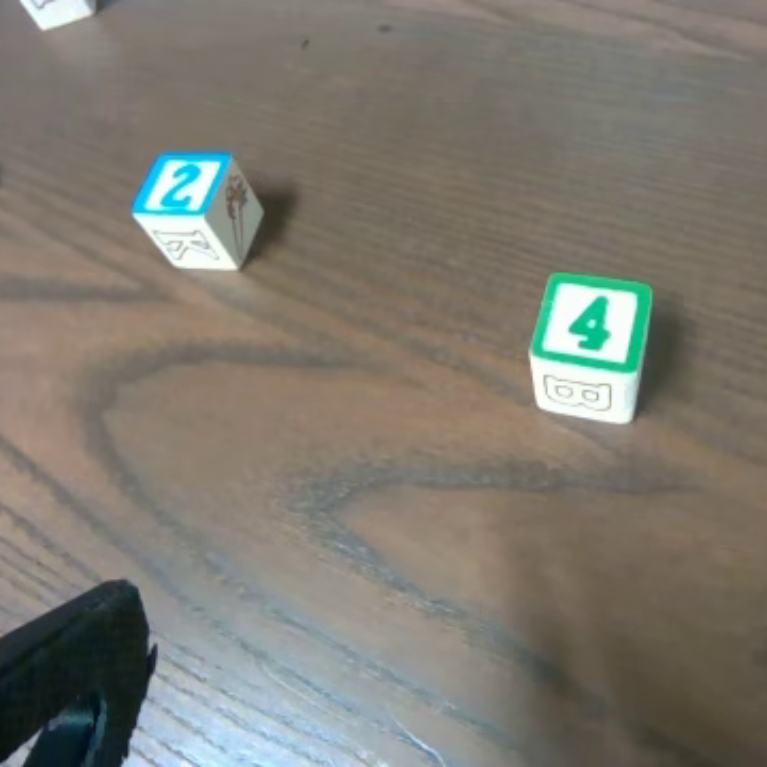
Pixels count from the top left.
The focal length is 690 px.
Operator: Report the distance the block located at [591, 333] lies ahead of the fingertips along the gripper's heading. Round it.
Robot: It's 10 cm.
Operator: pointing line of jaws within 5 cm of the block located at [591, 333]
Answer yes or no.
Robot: yes
